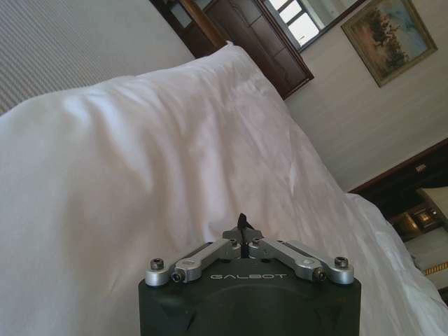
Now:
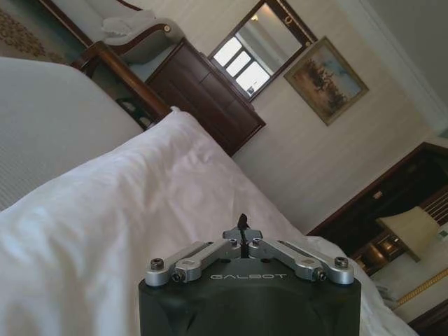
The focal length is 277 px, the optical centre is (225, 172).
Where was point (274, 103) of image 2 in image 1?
[325, 56]
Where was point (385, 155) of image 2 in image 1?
[439, 126]
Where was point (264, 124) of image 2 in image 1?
[312, 77]
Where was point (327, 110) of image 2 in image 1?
[383, 69]
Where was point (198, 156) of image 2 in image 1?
[255, 87]
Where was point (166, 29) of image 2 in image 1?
out of view
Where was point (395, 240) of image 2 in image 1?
[433, 213]
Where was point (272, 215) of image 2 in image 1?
[319, 160]
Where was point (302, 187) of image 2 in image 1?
[340, 151]
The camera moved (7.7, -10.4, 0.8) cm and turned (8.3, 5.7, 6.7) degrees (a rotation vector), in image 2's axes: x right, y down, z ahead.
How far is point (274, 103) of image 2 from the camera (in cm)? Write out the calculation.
In image 1: (325, 56)
Lens distortion: small
Corrected for the turn = (325, 56) rotated by (-8.3, -5.7, -6.7) degrees = (280, 95)
Shift in y = 95 - 103 = -8 px, too small to triangulate
Estimated depth ~ 324.1 cm
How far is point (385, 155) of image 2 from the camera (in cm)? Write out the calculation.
In image 1: (439, 126)
Lens distortion: small
Corrected for the turn = (439, 126) rotated by (-8.3, -5.7, -6.7) degrees = (391, 147)
Shift in y = 147 - 155 = -8 px, too small to triangulate
Estimated depth ~ 338.7 cm
